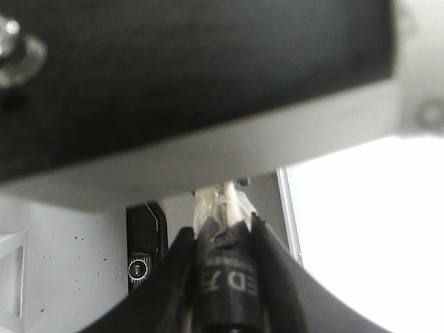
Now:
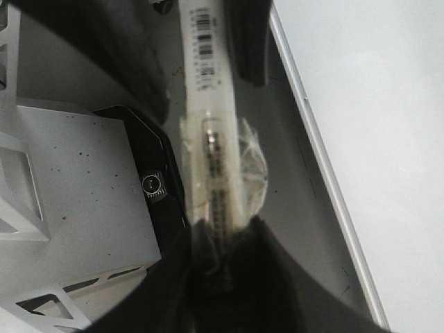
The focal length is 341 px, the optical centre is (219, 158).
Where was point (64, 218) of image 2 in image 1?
[42, 310]
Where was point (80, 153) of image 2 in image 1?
[76, 237]
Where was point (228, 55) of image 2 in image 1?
moved
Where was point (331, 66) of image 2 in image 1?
[328, 240]
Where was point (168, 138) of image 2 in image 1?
[165, 217]
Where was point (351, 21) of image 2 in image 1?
[350, 209]
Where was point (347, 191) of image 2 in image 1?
out of view
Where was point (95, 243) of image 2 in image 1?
out of view
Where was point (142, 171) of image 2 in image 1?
[132, 253]
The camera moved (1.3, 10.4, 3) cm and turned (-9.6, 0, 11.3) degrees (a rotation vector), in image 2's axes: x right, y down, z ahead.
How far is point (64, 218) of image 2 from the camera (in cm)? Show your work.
In image 1: (42, 310)
Lens distortion: small
Corrected for the turn = (42, 310) rotated by (9.6, 0, -11.3) degrees = (79, 275)
Shift in y = 275 − 218 = 57 px
Pixels from centre = 275 − 158 = 117 px
Depth = (focal length × move down − pixels from centre × move ahead) / shift = (341 × 10.4 − 117 × 3) / 57 = (3546.4 − 351) / 57 = 3195.4 / 57 = 56.1 cm
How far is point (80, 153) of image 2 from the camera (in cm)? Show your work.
In image 1: (76, 237)
Lens distortion: small
Corrected for the turn = (76, 237) rotated by (9.6, 0, -11.3) degrees = (93, 204)
Shift in y = 204 − 153 = 51 px
Pixels from centre = 204 − 158 = 46 px
Depth = (focal length × move down − pixels from centre × move ahead) / shift = (341 × 10.4 − 46 × 3) / 51 = (3546.4 − 138) / 51 = 3408.4 / 51 = 66.8 cm
